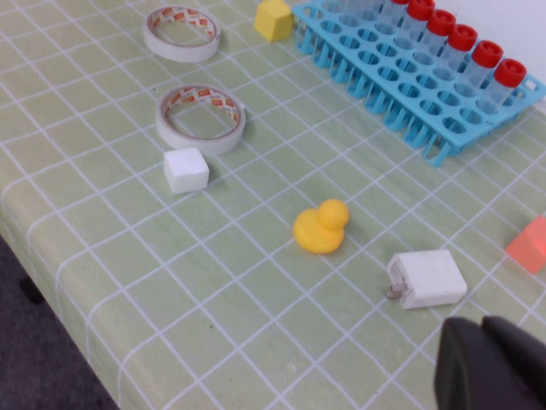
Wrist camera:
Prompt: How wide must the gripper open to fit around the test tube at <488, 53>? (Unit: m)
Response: 0.026 metres

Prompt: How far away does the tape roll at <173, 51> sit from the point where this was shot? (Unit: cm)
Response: 60.1 centimetres

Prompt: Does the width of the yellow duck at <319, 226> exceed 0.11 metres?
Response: no

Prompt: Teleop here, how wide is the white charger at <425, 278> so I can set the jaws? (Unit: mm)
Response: 60 millimetres

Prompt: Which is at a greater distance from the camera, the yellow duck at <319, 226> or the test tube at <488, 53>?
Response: the test tube

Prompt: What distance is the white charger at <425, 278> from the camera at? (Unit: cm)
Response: 44.8 centimetres

